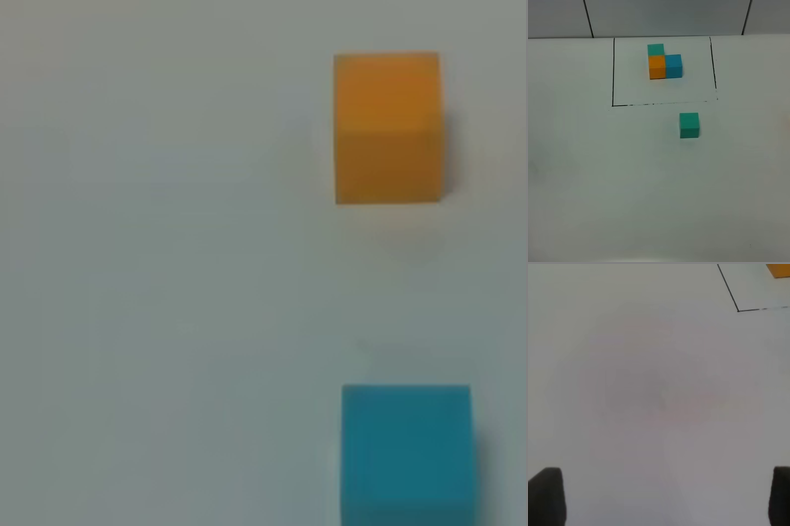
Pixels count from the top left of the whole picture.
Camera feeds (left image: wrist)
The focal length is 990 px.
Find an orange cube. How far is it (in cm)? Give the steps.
Location: (391, 127)
Opposite edges: (390, 52), (390, 203)
Apparent span = 203 − 52 = 151 px
True span ≈ 6.9 cm
Distance = focal length × true span ÷ apparent span = 990 × 6.9 ÷ 151 = 45.2 cm
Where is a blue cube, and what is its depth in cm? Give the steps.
Location: (407, 469)
Opposite edges: (342, 472), (479, 472)
Apparent span = 479 − 342 = 137 px
True span ≈ 4.8 cm
Distance = focal length × true span ÷ apparent span = 990 × 4.8 ÷ 137 = 34.7 cm
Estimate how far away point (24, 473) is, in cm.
40.9
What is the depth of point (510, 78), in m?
0.516
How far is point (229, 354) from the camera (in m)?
0.435
